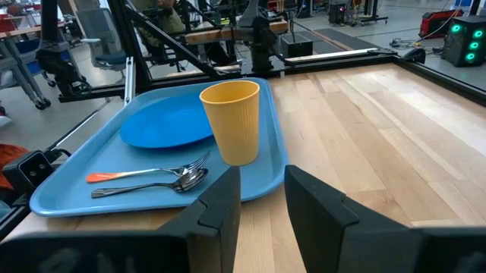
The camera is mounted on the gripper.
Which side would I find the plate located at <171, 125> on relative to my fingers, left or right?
left
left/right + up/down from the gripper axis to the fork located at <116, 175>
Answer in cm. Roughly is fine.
left: 20cm and down: 13cm
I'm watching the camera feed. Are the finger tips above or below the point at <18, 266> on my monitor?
above
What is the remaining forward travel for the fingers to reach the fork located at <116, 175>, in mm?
230mm
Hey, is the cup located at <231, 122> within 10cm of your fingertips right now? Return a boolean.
false
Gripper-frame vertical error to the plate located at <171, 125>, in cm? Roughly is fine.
down: 10cm
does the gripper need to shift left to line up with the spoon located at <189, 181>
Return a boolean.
true
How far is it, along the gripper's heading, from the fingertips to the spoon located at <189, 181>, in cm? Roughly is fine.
18cm
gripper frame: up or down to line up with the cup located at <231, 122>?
down
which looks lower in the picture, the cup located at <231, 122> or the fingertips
the fingertips
